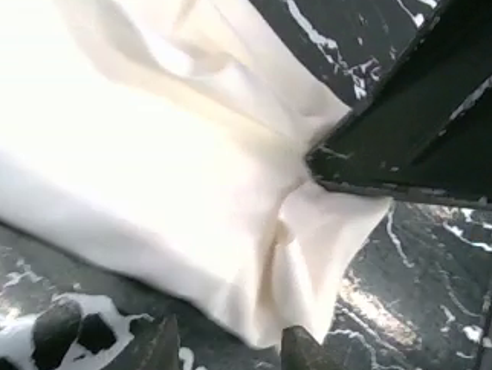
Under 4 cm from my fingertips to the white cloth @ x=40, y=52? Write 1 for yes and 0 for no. 0
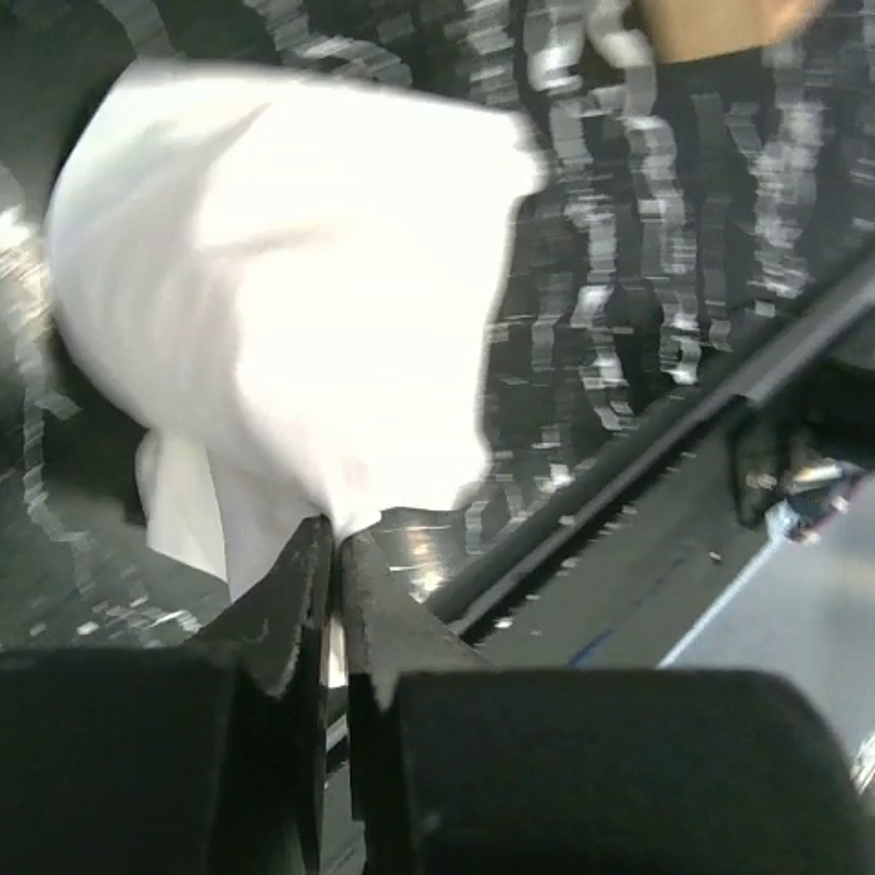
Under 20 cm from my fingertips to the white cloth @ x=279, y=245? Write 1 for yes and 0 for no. 1
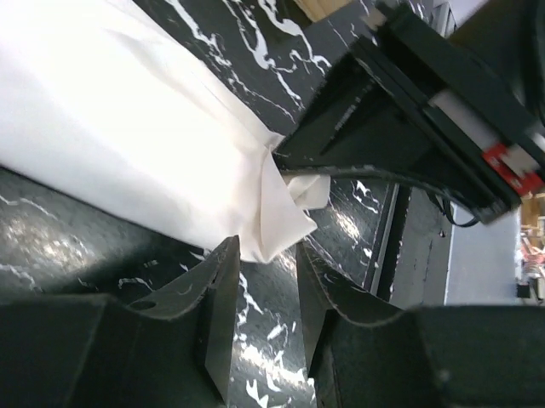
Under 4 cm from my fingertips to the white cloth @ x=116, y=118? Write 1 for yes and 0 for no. 0
